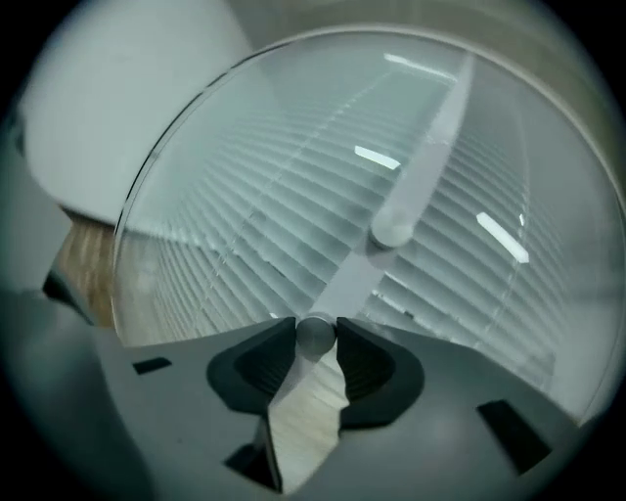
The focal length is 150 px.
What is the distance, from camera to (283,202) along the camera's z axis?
0.180 meters

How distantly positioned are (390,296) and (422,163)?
12.4 cm

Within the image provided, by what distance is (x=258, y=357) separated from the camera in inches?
2.54

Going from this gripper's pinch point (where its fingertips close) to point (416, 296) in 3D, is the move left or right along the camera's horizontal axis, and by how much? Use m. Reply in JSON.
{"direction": "right", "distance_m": 0.100}

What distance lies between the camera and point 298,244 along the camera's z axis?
162 millimetres

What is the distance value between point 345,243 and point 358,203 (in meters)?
0.045

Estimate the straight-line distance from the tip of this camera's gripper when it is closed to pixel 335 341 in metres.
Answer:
0.032

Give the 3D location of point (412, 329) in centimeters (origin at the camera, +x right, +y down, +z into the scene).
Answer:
(9.0, 7.4, 11.1)

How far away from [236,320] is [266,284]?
0.073 metres

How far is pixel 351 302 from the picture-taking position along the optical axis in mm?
102

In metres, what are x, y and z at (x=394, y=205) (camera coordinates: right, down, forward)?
(0.062, -0.033, 0.104)

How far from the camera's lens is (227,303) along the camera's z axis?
0.183 m

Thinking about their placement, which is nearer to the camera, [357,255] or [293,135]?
[357,255]

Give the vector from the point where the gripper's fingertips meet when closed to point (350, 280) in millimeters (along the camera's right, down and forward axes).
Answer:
(34, -29, 0)

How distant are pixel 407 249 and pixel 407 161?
0.332 feet

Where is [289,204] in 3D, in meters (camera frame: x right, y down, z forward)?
(-0.031, -0.054, 0.177)

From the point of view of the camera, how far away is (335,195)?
15.9 cm

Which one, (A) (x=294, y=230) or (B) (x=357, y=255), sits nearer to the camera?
(B) (x=357, y=255)

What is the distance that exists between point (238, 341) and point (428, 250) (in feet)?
0.542

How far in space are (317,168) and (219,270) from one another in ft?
0.653

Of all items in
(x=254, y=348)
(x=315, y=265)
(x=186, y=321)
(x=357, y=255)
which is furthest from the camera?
(x=186, y=321)

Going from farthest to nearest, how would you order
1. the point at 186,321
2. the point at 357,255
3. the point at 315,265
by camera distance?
1. the point at 186,321
2. the point at 315,265
3. the point at 357,255

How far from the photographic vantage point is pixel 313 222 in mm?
161

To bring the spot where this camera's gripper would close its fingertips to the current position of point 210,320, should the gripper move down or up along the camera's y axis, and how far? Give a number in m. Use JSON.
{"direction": "down", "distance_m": 0.059}

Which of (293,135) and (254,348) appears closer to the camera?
(254,348)

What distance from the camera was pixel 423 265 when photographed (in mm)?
120

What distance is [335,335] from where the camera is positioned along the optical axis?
0.352 feet
